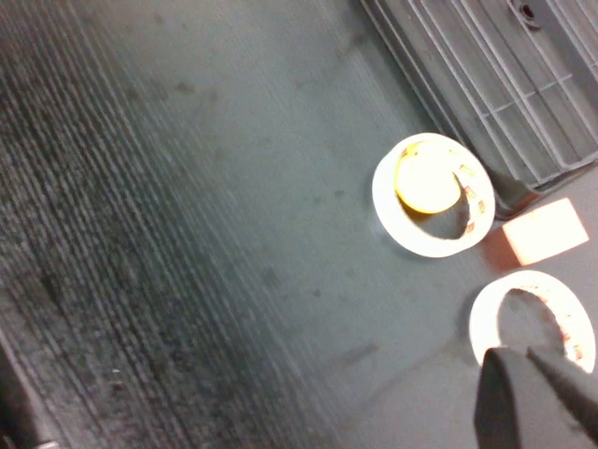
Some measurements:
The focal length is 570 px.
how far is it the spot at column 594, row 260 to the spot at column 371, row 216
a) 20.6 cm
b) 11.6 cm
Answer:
a
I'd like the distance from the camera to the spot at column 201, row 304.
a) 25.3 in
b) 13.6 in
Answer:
b
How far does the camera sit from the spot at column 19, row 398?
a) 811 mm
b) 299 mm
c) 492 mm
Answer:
b
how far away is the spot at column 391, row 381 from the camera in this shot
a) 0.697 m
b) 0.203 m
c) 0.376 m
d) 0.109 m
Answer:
c
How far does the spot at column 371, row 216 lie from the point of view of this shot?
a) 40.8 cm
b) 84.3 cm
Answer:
a
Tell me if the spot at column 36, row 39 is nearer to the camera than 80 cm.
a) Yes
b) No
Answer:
a
